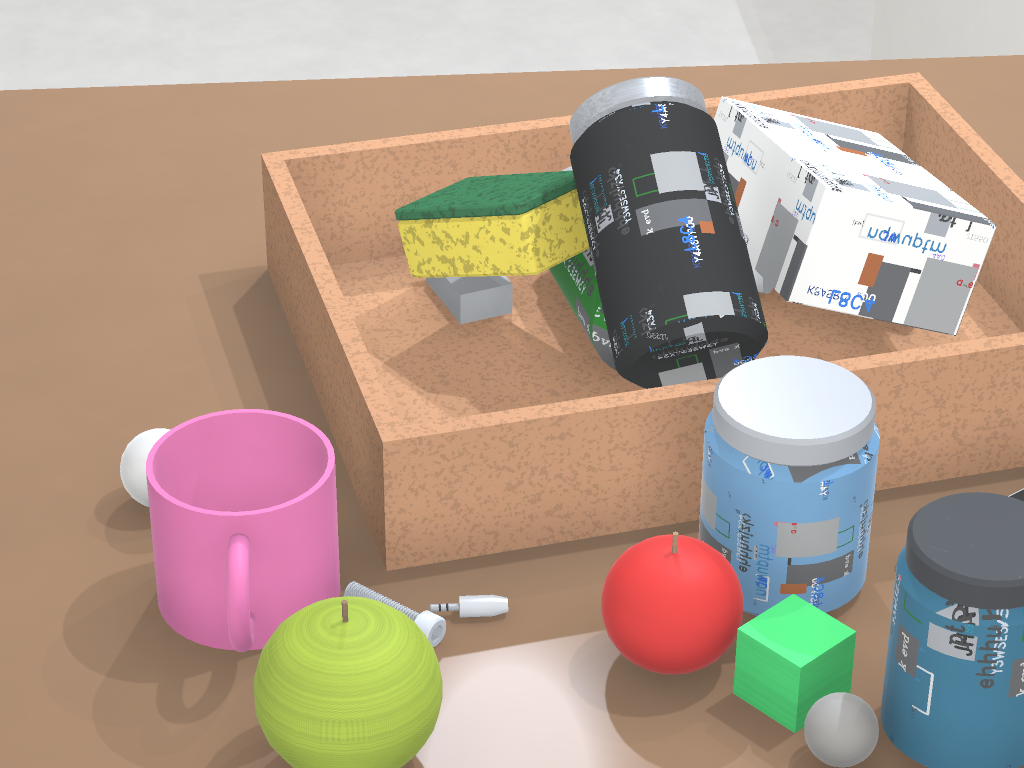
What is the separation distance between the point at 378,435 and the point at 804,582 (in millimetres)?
210

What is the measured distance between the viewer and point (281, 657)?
1.045 meters

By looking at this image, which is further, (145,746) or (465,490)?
(465,490)

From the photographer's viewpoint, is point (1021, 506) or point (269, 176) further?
point (269, 176)

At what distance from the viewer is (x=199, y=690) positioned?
1.127m

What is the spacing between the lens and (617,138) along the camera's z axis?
1255mm

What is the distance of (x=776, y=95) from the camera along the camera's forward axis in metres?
1.469

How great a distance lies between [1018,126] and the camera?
63.07 inches

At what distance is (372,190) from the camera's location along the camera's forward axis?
4.671 feet

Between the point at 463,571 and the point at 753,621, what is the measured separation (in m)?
0.160

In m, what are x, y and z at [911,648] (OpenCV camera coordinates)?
(0.169, 0.112, 1.055)

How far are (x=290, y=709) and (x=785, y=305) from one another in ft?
1.574

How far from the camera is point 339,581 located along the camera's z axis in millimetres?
1183

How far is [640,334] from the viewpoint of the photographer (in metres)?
1.218

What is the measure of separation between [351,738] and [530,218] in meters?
0.356

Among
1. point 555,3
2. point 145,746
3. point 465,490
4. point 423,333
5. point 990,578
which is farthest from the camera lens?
point 555,3

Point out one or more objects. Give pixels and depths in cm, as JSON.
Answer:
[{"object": "jar", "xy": [791, 480], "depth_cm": 112.2}, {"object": "mug", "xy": [243, 553], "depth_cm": 110.2}]

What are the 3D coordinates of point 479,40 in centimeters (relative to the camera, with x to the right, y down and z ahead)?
(-4.4, -46.0, 334.5)
